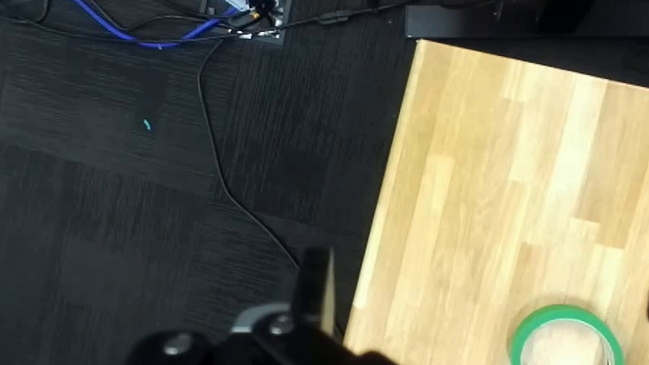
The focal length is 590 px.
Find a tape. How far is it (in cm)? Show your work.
Position in the image: (551, 314)
Edge pixels: (511, 351), (622, 351)
Size in the image = 622 - 511 = 111 px
Actual size: about 10.0 cm
Depth = focal length * actual size / size in the image = 590 * 10.0 / 111 = 53.2 cm
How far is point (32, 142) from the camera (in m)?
1.51
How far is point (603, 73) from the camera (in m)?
1.25
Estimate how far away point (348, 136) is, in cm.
136.2
